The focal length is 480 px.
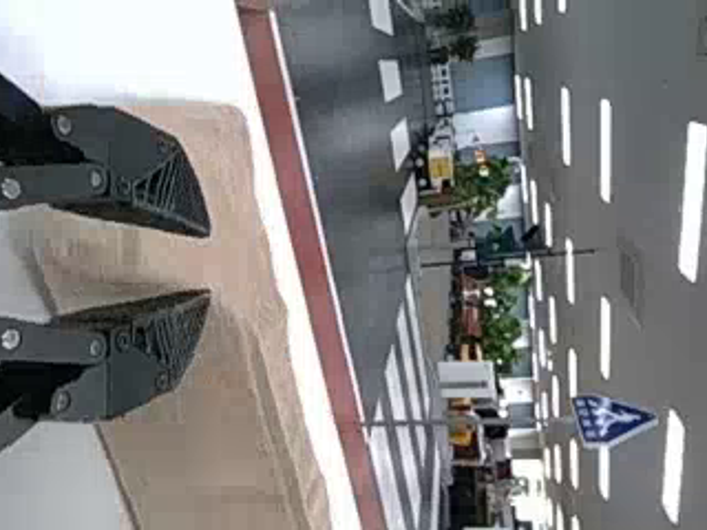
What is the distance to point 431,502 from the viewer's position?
675.1 cm

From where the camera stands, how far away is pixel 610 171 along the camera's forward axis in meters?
5.708

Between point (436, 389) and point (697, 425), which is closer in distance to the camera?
point (697, 425)

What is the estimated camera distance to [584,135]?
6.836m

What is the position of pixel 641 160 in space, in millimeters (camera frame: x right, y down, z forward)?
(2884, -1050, 4640)

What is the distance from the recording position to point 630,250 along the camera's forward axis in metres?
5.249

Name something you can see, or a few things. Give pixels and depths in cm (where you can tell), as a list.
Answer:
- pole [500, 422]
- blue triangular sign [610, 422]: 301.9 cm

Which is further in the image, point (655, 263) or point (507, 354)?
point (507, 354)

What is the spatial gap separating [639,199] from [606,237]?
1.403 meters

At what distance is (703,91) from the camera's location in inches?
129.59

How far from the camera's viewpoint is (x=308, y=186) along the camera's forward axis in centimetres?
306.5

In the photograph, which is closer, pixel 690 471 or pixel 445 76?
pixel 690 471

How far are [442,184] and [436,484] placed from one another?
16.754 ft

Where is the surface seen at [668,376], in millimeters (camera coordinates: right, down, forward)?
(3045, 1080, 4479)

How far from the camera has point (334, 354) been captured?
326.4 cm

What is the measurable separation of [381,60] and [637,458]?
5882mm

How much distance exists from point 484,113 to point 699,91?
11450mm

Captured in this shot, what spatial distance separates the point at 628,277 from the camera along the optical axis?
5348 mm
